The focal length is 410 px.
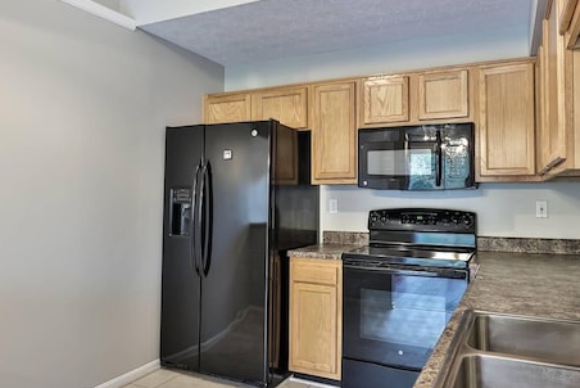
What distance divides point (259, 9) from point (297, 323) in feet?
6.82

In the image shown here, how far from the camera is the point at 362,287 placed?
8.63 feet

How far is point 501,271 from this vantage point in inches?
80.0

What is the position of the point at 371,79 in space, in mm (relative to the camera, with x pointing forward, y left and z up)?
(2925, -584, 818)

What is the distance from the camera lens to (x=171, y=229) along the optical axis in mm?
3117

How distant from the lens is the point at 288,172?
2995mm

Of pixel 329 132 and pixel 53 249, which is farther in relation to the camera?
pixel 329 132

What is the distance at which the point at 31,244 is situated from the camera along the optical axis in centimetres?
233

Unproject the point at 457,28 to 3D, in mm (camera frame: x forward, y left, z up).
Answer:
(2815, -1164, 1143)

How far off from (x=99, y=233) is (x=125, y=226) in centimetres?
20

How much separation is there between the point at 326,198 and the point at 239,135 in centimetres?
95

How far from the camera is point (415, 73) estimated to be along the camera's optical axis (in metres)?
2.80

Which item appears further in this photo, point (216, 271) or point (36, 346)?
point (216, 271)

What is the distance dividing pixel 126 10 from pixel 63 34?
59 centimetres

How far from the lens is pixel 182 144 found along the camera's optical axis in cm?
309

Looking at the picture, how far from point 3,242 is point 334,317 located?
1.95 meters

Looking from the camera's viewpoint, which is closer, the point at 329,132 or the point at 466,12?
the point at 466,12

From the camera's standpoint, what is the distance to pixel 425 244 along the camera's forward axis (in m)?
2.90

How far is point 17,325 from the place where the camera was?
2267 millimetres

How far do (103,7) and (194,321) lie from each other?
2169 millimetres

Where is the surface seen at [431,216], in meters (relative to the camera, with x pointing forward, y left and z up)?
(2.91, -1.02, -0.16)
